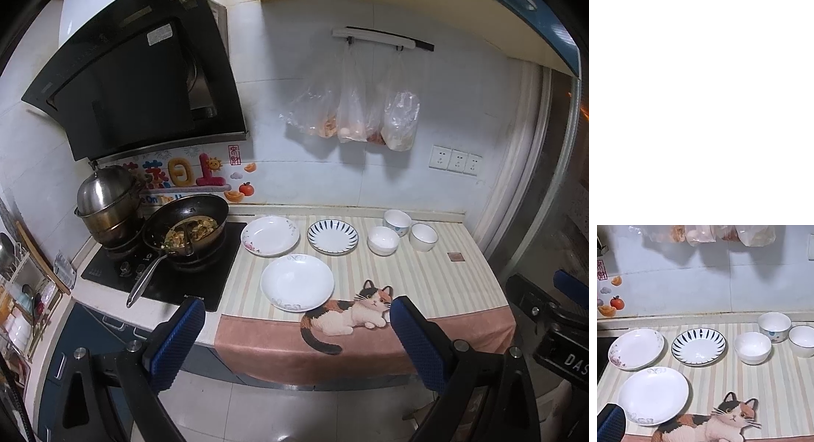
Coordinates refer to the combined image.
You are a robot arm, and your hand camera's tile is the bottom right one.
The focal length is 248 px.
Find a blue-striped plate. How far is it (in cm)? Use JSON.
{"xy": [699, 346], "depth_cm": 87.7}
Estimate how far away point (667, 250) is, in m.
0.794
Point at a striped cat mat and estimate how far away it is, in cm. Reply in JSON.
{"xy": [808, 384], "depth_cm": 72.3}
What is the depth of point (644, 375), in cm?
75.4
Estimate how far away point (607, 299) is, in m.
0.919
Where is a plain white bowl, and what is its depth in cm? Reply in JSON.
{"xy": [752, 347], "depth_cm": 83.1}
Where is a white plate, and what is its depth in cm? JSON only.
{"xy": [653, 394], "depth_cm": 71.5}
